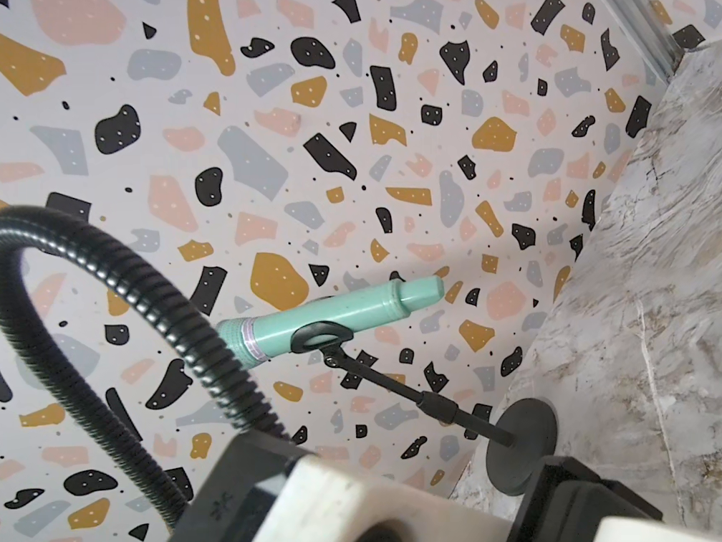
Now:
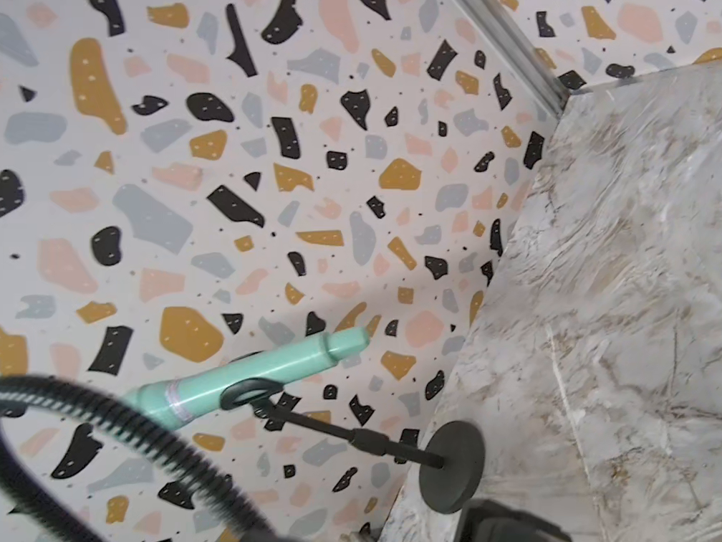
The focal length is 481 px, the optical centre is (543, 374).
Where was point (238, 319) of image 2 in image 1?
[324, 271]
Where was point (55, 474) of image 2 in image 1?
[149, 404]
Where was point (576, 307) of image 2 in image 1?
[674, 281]
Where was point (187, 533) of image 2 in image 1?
hidden
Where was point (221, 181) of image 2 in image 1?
[318, 129]
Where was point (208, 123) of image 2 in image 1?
[309, 69]
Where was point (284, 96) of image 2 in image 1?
[384, 44]
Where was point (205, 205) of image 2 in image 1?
[301, 152]
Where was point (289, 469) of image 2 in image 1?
[361, 430]
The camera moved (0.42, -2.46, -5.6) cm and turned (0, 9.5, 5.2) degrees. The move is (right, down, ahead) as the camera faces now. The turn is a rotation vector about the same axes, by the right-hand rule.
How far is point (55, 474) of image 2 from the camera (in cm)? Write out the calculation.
Same point in image 1: (149, 404)
Lens distortion: small
Corrected for the turn = (149, 404) rotated by (0, -9.5, -5.2) degrees = (-1, 455)
Shift in x = -1 - 55 = -56 px
Pixels from centre = -1 - 543 = -544 px
Depth = (focal length * move right - pixels from centre * move ahead) / shift = (481 * 0.42 - (-544) * (-5.6)) / (-56) = (202.02 - 3046.4) / (-56) = -2844.38 / (-56) = 50.8 cm
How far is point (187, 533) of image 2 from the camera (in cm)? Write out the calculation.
Same point in image 1: hidden, so can't triangulate
Depth: about 60.4 cm
